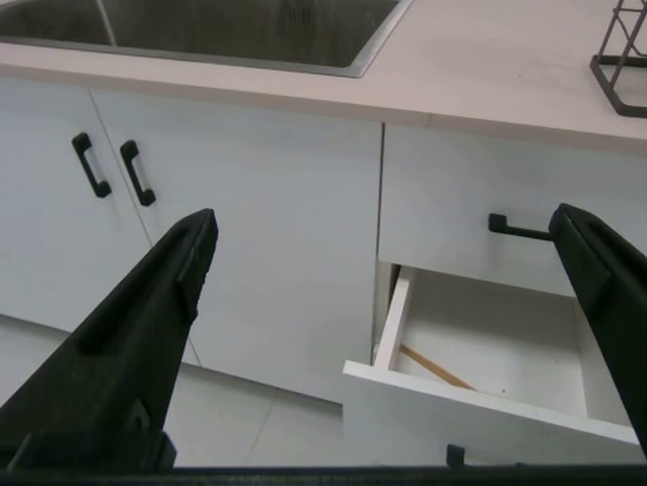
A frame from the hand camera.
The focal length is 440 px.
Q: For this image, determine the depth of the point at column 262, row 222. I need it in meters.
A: 0.625
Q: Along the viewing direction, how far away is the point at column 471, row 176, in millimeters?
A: 479
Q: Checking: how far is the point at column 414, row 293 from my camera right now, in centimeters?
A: 76.6
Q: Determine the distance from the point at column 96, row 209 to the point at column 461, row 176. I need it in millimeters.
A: 572
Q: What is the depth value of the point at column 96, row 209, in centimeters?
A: 72.8
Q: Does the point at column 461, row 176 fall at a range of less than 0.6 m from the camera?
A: Yes
